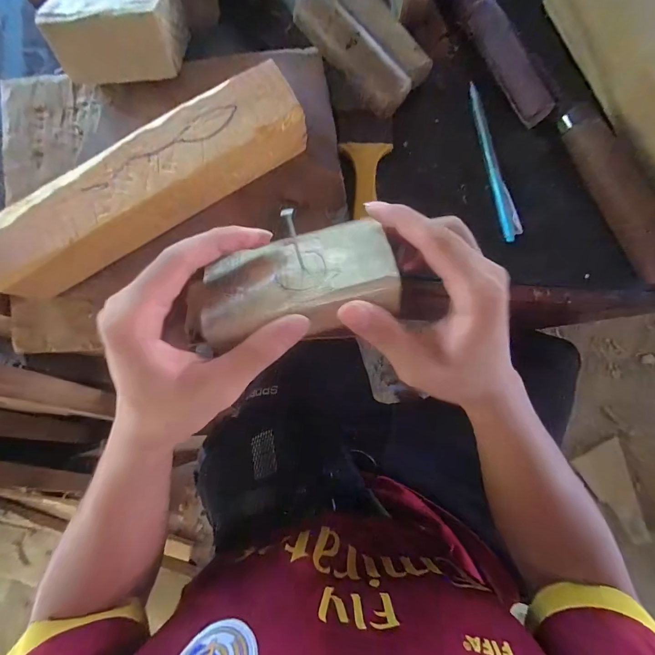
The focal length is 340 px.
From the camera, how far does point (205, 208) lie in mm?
256

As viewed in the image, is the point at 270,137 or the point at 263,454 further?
the point at 263,454

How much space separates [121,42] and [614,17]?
1.187ft

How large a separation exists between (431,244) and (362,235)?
43 millimetres

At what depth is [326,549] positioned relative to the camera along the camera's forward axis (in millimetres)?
295

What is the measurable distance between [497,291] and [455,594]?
23.9 centimetres

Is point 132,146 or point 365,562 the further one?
point 365,562

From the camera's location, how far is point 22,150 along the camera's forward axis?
0.262m

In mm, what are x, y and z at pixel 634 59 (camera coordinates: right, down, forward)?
(229, -200, 253)

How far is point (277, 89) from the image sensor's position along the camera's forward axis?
0.724 ft

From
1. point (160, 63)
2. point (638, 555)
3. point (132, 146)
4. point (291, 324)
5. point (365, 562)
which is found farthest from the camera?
point (638, 555)

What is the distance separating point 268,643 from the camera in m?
0.212

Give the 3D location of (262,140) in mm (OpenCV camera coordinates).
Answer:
(-43, -123, 223)

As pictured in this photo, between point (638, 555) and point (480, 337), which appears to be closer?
point (480, 337)

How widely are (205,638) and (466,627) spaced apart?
17.4 centimetres

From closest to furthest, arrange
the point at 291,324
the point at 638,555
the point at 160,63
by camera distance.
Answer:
the point at 291,324 < the point at 160,63 < the point at 638,555

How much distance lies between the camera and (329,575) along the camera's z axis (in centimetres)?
27.6

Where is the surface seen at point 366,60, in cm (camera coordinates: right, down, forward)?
(2.8, -19.2, 24.4)

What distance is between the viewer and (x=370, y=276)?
0.613ft

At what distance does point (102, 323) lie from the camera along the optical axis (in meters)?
0.164

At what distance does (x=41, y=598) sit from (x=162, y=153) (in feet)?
1.075

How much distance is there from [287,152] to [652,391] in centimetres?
123.2

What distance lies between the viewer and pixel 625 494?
99.7cm
